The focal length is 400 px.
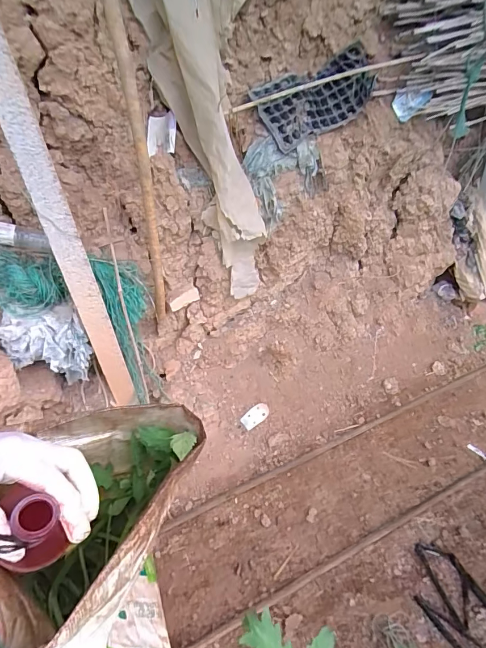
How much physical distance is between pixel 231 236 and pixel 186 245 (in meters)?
0.15

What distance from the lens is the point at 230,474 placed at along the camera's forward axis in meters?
1.31

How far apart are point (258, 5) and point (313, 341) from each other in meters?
1.15

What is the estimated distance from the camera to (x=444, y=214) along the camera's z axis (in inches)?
61.40

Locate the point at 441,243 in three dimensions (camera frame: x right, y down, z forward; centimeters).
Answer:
(81.8, -33.0, 162.5)

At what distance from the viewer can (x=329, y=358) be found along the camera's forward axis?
1533 millimetres

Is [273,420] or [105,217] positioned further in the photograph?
[273,420]

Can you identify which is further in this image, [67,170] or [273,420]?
[273,420]

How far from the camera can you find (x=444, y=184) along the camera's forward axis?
1.53 meters

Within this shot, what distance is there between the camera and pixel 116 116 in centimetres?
122.9

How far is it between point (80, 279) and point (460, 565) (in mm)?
1259

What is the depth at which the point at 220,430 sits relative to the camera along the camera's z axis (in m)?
1.38

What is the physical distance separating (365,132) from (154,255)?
2.889 ft

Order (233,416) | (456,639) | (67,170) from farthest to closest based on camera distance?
(233,416)
(67,170)
(456,639)

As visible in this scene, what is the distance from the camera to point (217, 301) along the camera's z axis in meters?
1.39

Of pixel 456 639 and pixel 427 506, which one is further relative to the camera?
pixel 427 506

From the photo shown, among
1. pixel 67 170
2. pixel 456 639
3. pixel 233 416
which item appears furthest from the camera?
pixel 233 416

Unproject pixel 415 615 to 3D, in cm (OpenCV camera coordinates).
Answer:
(42.9, 72.6, 98.5)

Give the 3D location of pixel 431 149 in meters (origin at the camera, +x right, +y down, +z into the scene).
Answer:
(0.699, -0.648, 1.469)

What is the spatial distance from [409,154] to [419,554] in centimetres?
133.0

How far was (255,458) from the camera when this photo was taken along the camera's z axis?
133.8cm

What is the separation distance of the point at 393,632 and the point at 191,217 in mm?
1243

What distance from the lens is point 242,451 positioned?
1352 mm
